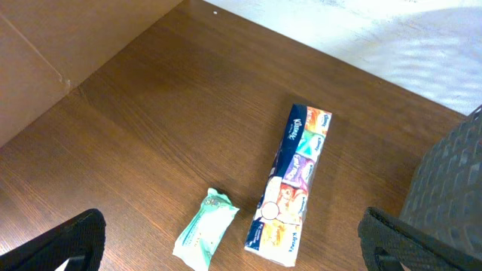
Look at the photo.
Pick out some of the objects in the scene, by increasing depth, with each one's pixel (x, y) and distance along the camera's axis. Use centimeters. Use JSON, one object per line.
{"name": "dark gray basket", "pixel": [443, 201], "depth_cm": 28.1}
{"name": "colorful candy packet", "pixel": [274, 232], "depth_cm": 35.2}
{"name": "colorful candy packet", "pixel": [196, 245], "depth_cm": 35.7}
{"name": "cardboard box", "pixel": [48, 48], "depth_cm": 47.3}

